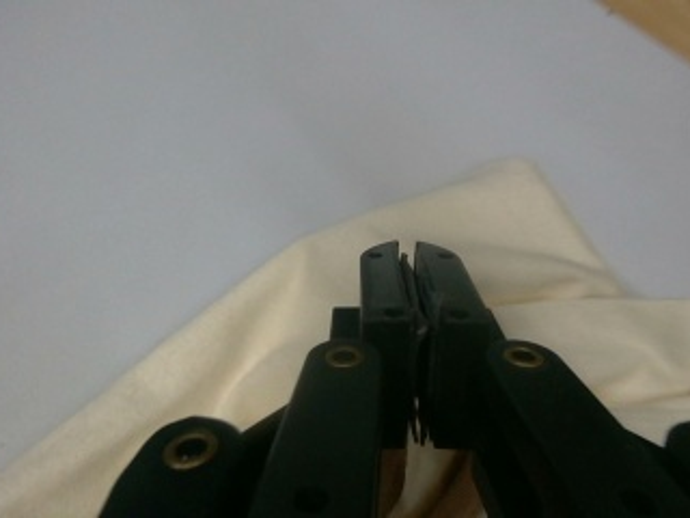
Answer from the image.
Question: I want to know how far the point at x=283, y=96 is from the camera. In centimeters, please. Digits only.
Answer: 19.4

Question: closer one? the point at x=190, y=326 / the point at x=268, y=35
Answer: point at x=190, y=326

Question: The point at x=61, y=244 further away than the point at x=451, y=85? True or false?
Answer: false

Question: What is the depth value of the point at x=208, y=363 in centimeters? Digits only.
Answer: 12.8

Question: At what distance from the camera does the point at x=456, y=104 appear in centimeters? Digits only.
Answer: 19.3

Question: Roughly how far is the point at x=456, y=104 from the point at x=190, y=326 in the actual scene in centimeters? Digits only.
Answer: 13.5

